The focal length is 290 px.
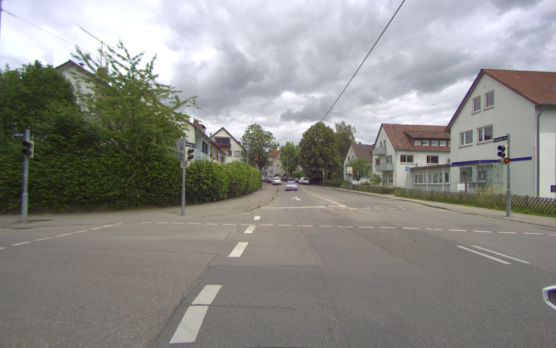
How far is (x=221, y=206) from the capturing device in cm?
1606

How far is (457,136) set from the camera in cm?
2770

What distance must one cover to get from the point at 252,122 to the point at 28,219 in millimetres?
54265

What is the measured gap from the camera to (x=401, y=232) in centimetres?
841

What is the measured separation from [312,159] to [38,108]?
63.7 metres

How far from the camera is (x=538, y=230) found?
9025 millimetres

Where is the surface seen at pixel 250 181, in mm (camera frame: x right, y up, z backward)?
(-3070, -571, -29493)

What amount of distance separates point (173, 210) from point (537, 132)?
80.5 ft

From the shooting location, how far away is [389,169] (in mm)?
44887

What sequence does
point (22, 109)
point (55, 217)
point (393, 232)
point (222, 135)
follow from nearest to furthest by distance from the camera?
point (393, 232)
point (55, 217)
point (22, 109)
point (222, 135)

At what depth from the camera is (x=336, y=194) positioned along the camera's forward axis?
25.7 metres

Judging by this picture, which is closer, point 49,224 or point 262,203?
point 49,224

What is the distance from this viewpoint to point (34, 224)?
10310mm

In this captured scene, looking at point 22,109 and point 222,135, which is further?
point 222,135

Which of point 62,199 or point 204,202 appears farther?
point 204,202

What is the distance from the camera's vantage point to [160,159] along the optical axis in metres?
15.5

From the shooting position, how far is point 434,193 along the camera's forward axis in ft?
73.3

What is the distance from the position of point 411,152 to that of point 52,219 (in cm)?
4433

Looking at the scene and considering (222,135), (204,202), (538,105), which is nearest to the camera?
(204,202)

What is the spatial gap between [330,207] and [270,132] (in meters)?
49.0

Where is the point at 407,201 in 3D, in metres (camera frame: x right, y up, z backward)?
(8.77, -1.69, -19.70)

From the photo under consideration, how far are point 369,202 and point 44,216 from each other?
55.3ft

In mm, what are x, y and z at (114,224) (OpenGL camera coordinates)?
(-5810, -1646, -10026)
